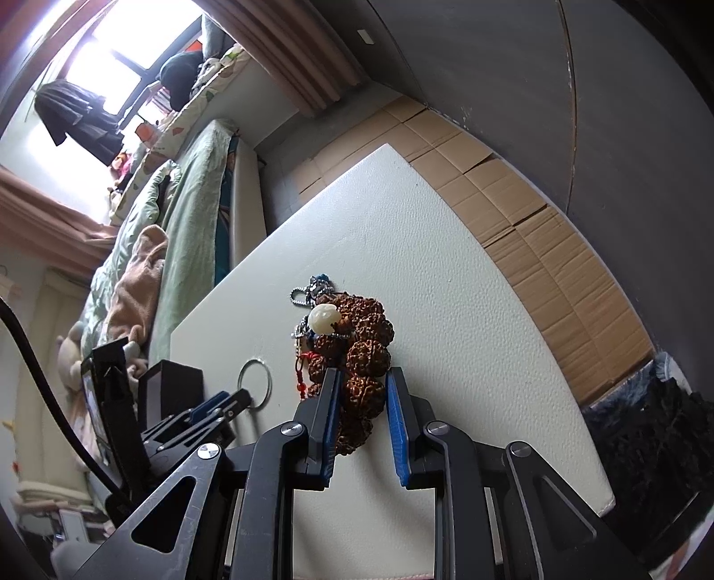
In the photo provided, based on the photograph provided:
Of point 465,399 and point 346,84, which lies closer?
point 465,399

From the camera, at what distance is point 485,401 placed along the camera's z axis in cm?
14.0

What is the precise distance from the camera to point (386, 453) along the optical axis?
16.2 centimetres

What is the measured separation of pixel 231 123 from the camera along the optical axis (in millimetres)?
1210

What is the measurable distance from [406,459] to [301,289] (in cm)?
20.1

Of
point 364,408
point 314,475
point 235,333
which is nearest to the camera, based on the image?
point 314,475

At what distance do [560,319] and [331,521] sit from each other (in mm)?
565

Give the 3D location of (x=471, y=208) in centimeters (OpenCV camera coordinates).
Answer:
(30.0, -27.0, 67.3)

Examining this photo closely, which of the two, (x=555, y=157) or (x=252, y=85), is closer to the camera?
(x=555, y=157)

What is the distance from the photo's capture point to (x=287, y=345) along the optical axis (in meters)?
0.238

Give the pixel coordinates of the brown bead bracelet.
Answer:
(363,357)

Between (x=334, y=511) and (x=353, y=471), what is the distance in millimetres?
40

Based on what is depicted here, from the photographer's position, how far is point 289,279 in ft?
0.868

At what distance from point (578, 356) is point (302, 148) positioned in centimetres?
147.7

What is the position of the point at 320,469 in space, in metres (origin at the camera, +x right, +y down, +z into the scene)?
(-0.012, 0.045, 0.067)

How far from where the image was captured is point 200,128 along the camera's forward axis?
1.161m

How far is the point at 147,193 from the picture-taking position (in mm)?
687

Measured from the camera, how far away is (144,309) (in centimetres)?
45.8
